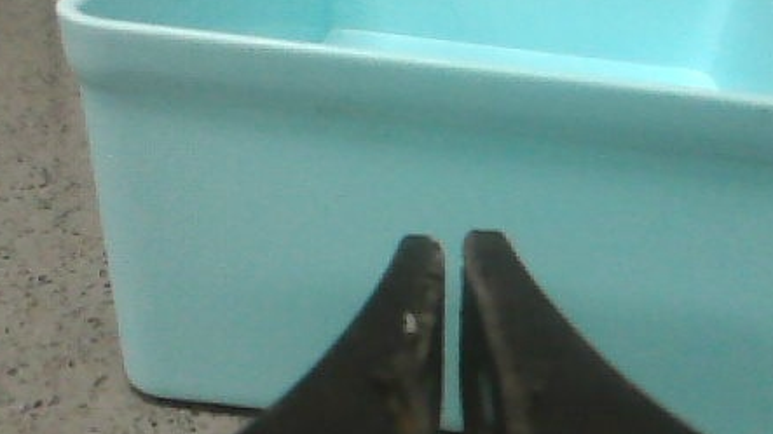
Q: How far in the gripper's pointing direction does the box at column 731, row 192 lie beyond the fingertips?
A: 0.063m
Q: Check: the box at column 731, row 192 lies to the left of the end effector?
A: Nope
